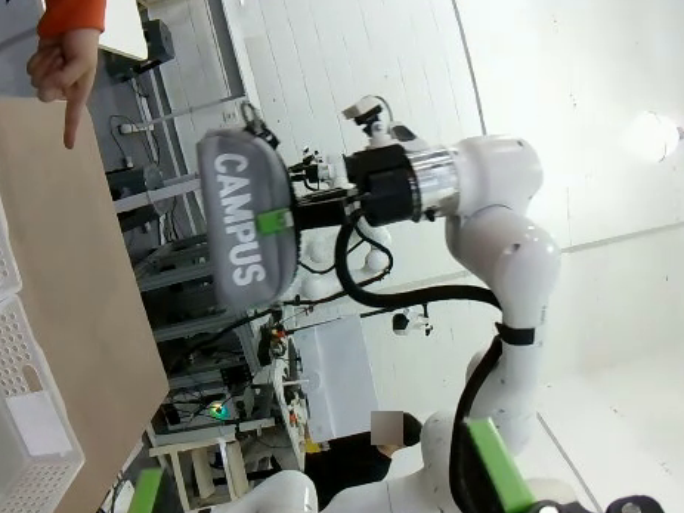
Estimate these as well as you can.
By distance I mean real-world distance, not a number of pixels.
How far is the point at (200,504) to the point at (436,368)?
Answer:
approximately 2.06 meters
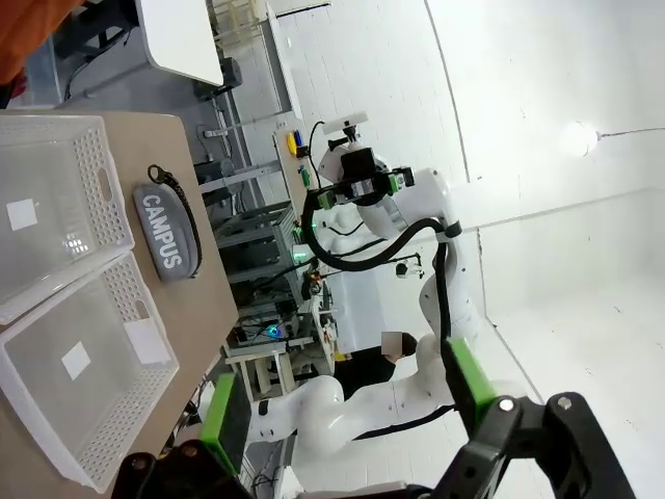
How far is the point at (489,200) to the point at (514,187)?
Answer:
approximately 0.32 meters
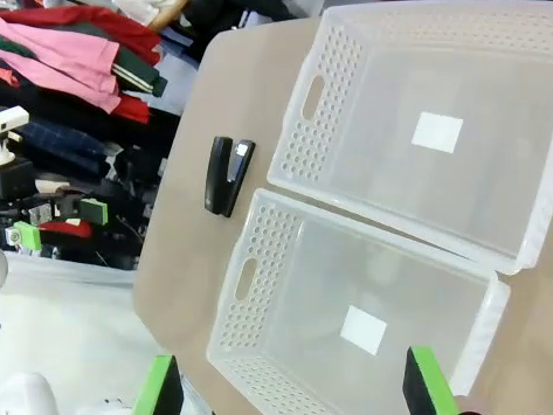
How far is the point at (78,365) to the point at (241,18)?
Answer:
approximately 1.78 meters
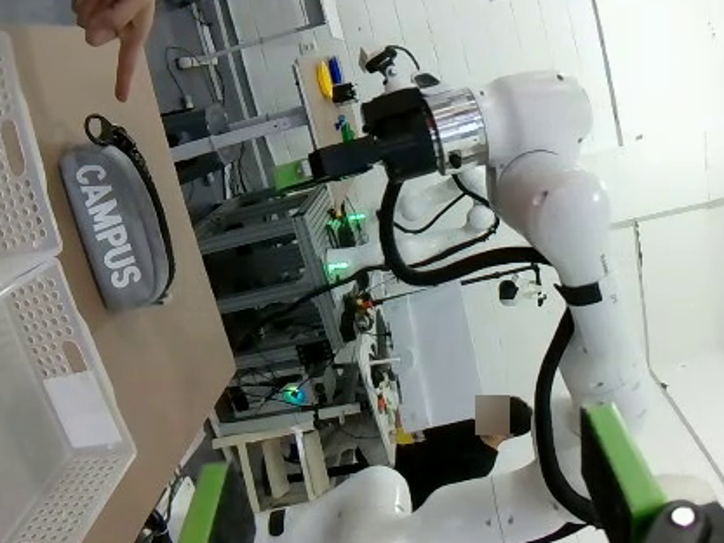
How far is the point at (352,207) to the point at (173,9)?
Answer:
approximately 1.50 meters
